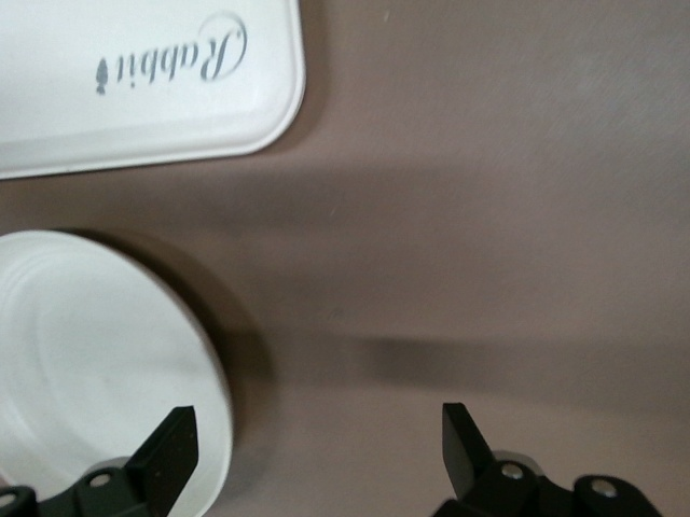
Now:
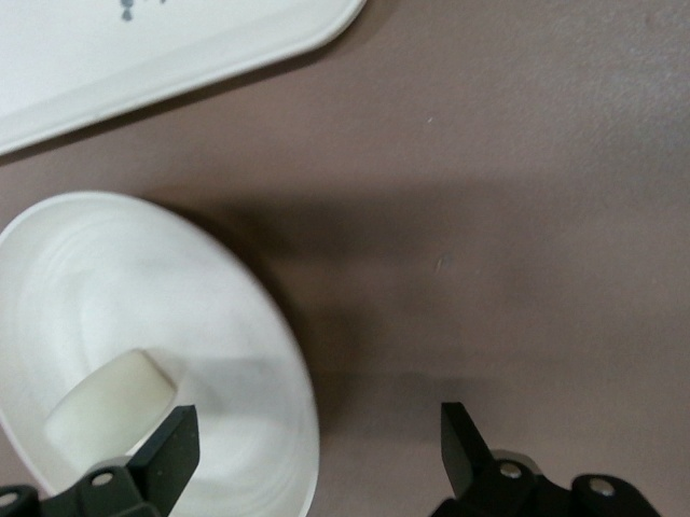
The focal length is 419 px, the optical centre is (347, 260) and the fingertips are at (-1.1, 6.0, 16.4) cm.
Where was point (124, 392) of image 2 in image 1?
[80, 399]
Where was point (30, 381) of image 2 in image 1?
out of view
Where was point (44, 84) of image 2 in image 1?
[21, 128]
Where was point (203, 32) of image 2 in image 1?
[163, 116]
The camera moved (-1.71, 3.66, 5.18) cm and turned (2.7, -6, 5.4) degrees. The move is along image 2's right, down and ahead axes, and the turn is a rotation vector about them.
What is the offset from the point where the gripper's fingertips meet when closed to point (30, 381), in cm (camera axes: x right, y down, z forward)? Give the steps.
Match in image 1: out of view, so can't triangulate
Depth by eye ~ 23.7 cm
Right of the camera ~ -18.2 cm
Down from the camera ~ 7.0 cm
Offset = (right, down, depth) - fingertips = (-18.2, 7.0, 23.7) - (-1.1, 6.0, 16.4) = (-17.1, 1.0, 7.3) cm
Between the fingers? no
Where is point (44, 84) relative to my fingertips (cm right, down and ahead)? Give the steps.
Match in image 1: (21, 128)
Lens distortion: small
Without the rotation = (21, 128) rotated by (-2.7, 6, -5.4) degrees = (81, 184)
Parallax in y = 184 - 84 = 100 px
Pixels from centre = 184 - 260 = -76 px
Depth = (focal length * move down - pixels from centre * move ahead) / parallax = (419 * 3.66 - (-76) * 5.18) / 100 = (1533.54 - (-393.68)) / 100 = 1927.22 / 100 = 19.3 cm
Right of the camera ~ -14.2 cm
Down from the camera ~ -8.2 cm
Offset = (right, down, depth) - fingertips = (-14.2, -8.2, 19.3) - (-1.1, 6.0, 16.4) = (-13.1, -14.2, 2.9) cm
Between the fingers? no
